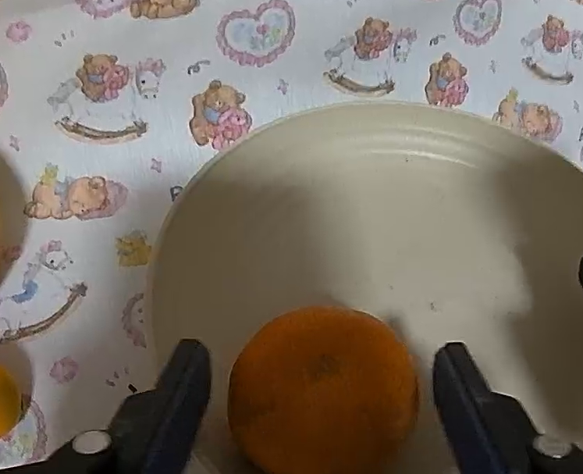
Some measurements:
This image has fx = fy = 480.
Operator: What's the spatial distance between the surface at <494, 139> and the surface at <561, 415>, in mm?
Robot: 128 millimetres
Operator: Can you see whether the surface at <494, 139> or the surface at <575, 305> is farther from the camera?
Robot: My answer is the surface at <494, 139>.
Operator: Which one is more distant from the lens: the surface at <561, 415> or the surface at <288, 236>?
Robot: the surface at <288, 236>
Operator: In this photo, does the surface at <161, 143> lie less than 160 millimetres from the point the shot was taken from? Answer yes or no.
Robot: No.
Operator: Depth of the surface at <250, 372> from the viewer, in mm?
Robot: Looks like 109 millimetres.
